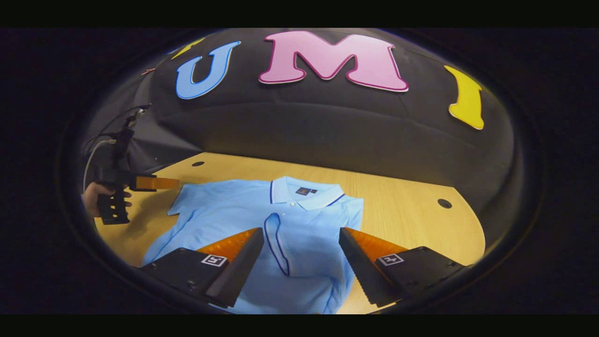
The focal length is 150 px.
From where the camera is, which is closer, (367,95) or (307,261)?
(307,261)

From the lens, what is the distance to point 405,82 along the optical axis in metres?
0.236

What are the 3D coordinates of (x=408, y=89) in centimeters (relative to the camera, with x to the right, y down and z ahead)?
(27.1, -23.6, 24.7)

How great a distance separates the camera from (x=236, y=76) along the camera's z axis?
348 mm

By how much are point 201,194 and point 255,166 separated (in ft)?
0.742

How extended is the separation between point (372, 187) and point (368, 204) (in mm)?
92

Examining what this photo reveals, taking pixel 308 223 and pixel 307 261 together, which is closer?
pixel 307 261

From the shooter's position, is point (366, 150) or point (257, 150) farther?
point (257, 150)

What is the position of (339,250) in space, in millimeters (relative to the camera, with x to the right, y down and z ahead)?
(63, 141, 203)

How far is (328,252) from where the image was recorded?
200 mm

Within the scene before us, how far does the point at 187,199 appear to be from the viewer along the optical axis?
0.301 m

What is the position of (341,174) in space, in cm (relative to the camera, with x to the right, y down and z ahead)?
(13.1, 0.8, 46.7)

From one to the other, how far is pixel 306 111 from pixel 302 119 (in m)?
0.031

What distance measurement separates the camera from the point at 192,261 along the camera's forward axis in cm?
5.7

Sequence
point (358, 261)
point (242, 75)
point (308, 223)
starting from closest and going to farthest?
point (358, 261)
point (308, 223)
point (242, 75)

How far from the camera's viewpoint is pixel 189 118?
19.07 inches

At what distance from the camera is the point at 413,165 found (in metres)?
0.385

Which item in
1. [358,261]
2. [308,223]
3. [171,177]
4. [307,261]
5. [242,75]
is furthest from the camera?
[171,177]

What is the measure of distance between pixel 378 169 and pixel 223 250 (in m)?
0.478

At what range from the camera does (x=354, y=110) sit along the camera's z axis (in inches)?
13.38

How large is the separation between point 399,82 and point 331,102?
0.651 ft

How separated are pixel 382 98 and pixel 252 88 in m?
0.363

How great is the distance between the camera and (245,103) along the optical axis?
0.410 metres
